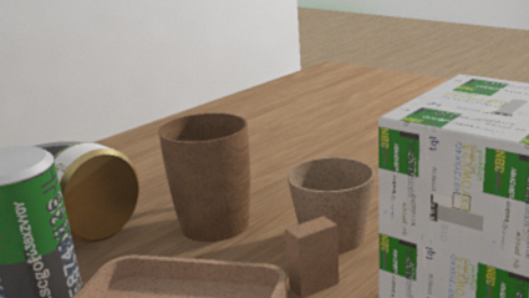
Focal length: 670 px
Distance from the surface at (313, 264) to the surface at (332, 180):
12.1 centimetres
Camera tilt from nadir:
69°
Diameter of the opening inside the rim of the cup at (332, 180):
6.9 centimetres
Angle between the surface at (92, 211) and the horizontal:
90°
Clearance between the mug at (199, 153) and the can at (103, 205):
3.2 centimetres
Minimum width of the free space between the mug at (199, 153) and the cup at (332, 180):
3.9 centimetres
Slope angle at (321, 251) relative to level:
90°
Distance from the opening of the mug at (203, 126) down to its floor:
9.1 centimetres
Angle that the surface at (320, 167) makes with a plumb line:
8°
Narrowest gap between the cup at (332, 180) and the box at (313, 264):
2.4 centimetres
